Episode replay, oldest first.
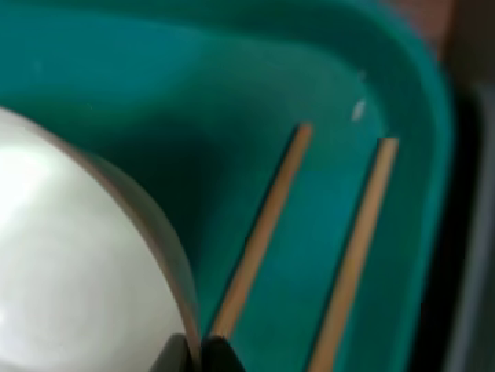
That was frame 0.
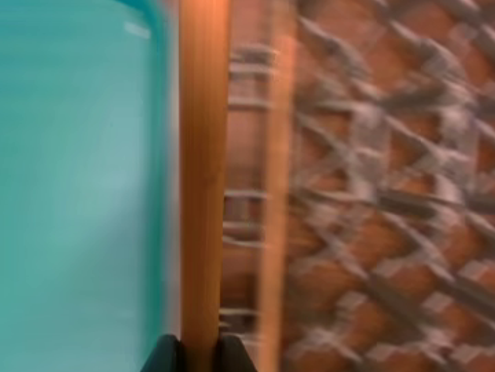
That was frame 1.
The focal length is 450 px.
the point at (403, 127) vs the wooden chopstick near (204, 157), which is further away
point at (403, 127)
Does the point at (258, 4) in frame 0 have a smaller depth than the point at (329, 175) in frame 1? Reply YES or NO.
YES
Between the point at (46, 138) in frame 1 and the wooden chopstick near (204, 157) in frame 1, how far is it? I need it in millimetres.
218
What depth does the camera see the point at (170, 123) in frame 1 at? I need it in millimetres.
265
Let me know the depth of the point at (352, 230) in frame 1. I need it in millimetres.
282
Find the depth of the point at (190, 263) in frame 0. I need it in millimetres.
141
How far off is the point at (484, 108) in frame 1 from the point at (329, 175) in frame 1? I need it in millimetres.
99
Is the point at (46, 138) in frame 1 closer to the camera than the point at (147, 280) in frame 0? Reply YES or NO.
NO
